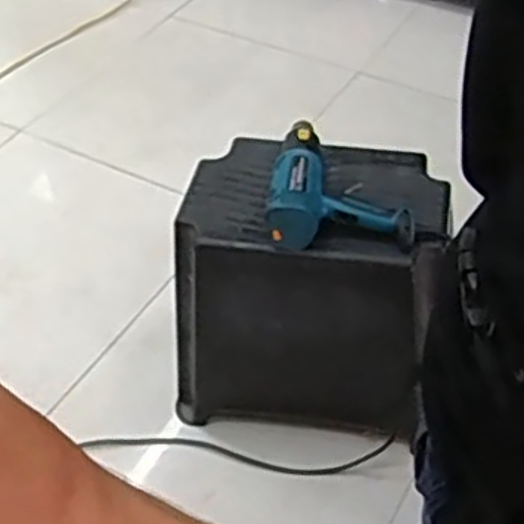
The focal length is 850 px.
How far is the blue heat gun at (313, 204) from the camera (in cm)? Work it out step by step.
Edges: (265, 222), (414, 223)
Physical size: about 21.4 cm
Apparent size = sqrt((414 - 265)^2 + (223 - 222)^2) = 149 px
Distance = focal length * physical size / apparent size = 850 * 21.4 / 149 = 122.1 cm
